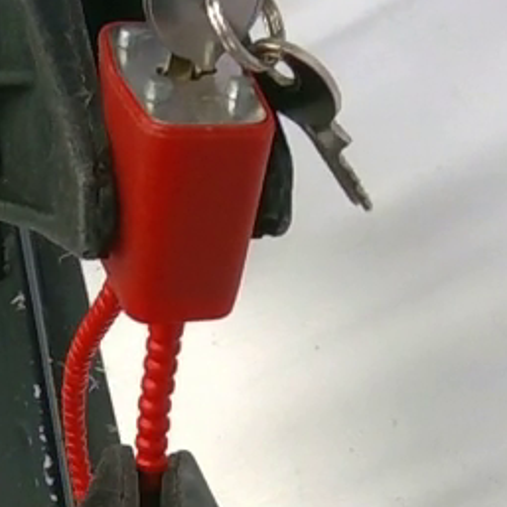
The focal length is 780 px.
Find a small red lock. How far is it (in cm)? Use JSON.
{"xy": [188, 139], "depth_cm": 9.1}
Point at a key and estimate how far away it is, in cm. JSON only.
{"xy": [306, 99], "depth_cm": 9.9}
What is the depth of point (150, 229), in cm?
9.9
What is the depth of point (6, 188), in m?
0.138
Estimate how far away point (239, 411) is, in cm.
38.9
